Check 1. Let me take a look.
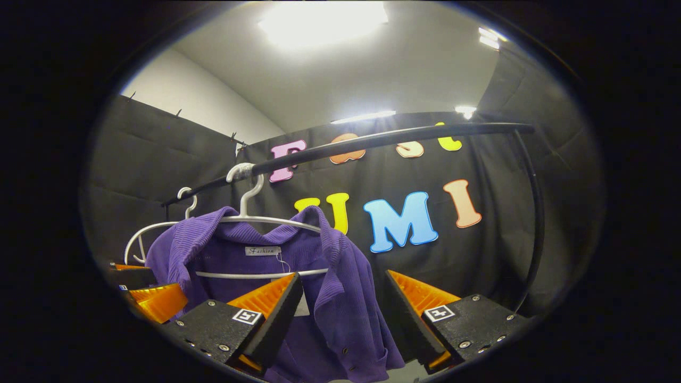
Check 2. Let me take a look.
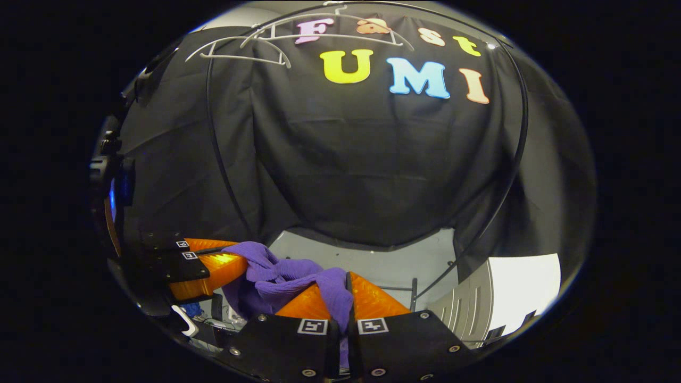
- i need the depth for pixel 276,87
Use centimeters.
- 79.5 centimeters.
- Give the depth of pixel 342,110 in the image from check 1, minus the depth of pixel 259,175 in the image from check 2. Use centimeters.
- 137.4 centimeters.
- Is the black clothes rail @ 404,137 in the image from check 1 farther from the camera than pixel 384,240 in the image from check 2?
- Nope.
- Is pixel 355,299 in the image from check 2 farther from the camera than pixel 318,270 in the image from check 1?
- Nope.
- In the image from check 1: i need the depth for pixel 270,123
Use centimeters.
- 222.0 centimeters.
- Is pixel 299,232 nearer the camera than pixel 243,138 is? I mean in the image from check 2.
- Nope.
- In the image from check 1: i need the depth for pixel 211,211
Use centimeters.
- 84.2 centimeters.
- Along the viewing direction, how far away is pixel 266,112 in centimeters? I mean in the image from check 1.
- 207.2 centimeters.
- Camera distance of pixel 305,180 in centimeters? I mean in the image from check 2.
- 102.4 centimeters.
